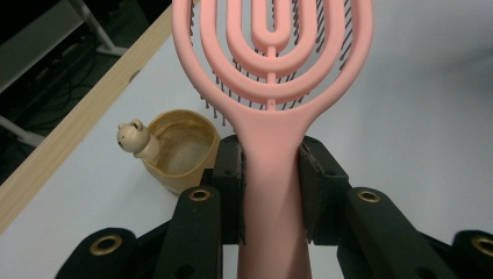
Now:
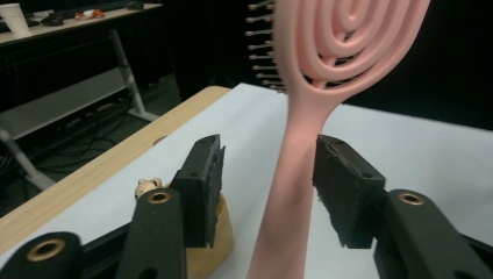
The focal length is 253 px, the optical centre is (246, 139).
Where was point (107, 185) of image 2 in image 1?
[93, 134]
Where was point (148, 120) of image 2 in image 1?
[119, 55]
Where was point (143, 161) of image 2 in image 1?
[122, 102]
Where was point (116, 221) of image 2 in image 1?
[113, 167]
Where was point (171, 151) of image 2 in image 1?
[149, 86]
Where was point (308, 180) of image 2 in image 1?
moved
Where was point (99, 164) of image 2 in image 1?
[78, 114]
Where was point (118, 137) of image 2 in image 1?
[95, 81]
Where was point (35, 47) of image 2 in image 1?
out of view
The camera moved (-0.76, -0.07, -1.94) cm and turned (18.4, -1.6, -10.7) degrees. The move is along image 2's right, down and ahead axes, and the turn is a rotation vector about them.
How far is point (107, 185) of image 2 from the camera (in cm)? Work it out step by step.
Same point in image 1: (93, 134)
Lens distortion: small
With the camera's turn undone = (93, 134) rotated by (-18.4, 1.6, 10.7) degrees = (94, 188)
Disparity in x = 94 - 107 = -13 px
Pixels from centre = 94 - 246 = -152 px
Depth = (focal length * move right - pixels from centre * move ahead) / disparity = (253 * (-0.76) - (-152) * (-1.94)) / (-13) = (-192.28 - 294.88) / (-13) = -487.16 / (-13) = 37.5 cm
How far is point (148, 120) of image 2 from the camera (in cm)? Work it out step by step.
Same point in image 1: (119, 55)
Lens distortion: small
With the camera's turn undone = (119, 55) rotated by (-18.4, 1.6, 10.7) degrees = (145, 120)
Disparity in x = 145 - 148 = -3 px, too small to triangulate
Depth ~ 186.3 cm
